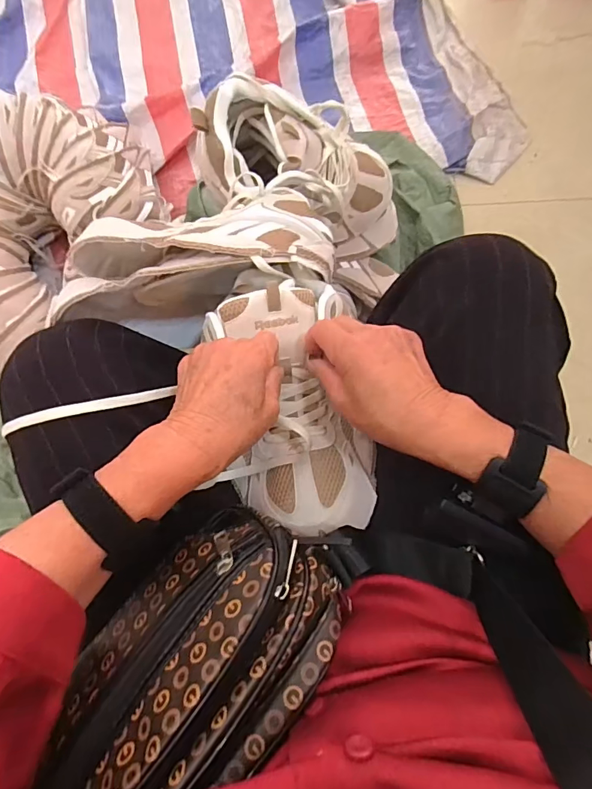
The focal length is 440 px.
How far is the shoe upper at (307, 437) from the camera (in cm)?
39.2
